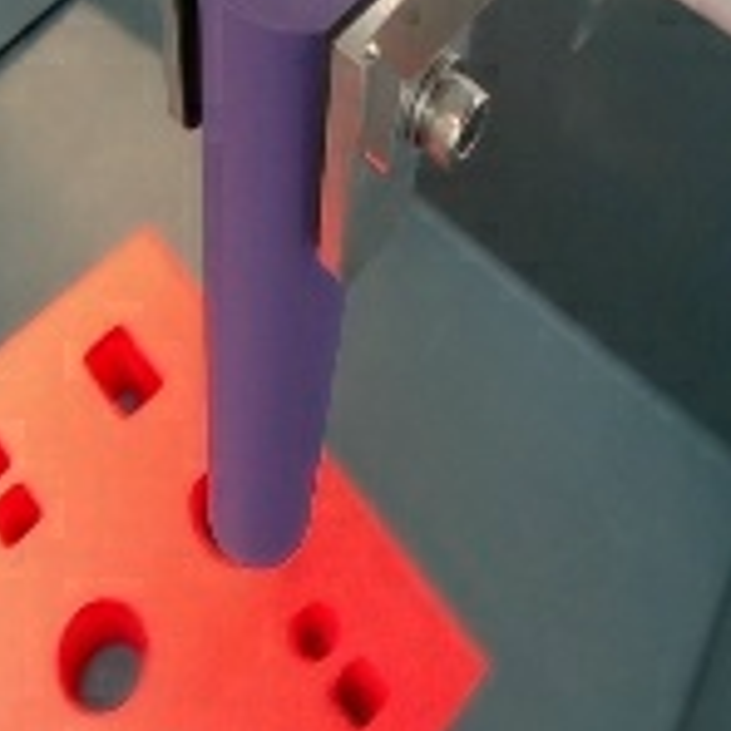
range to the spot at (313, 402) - 0.185 m
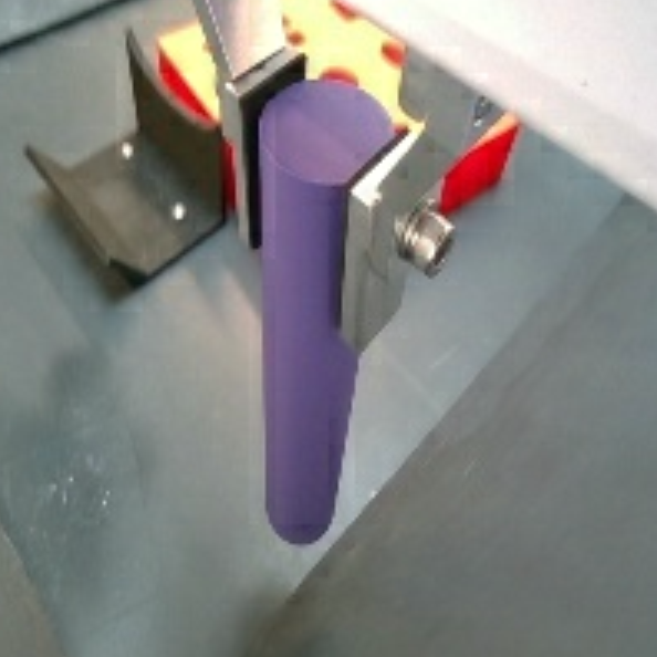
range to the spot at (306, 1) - 0.513 m
